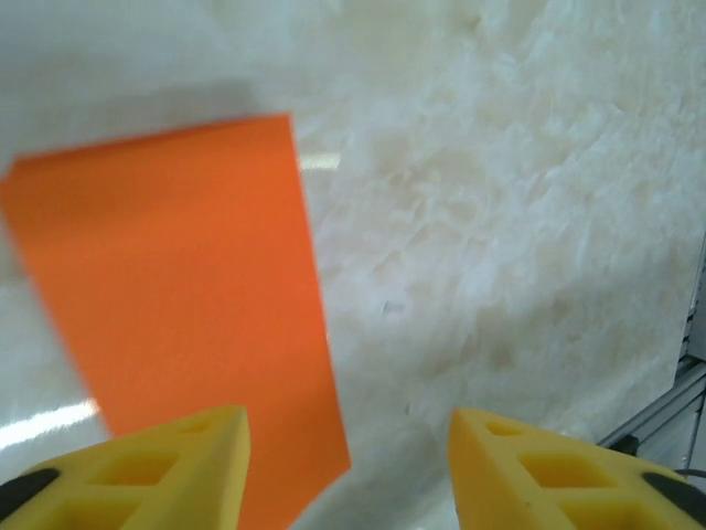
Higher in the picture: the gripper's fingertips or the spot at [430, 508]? the gripper's fingertips
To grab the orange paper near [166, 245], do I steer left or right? left
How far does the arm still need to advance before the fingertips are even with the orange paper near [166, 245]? 8.1 cm
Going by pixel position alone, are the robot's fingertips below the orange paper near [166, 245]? yes
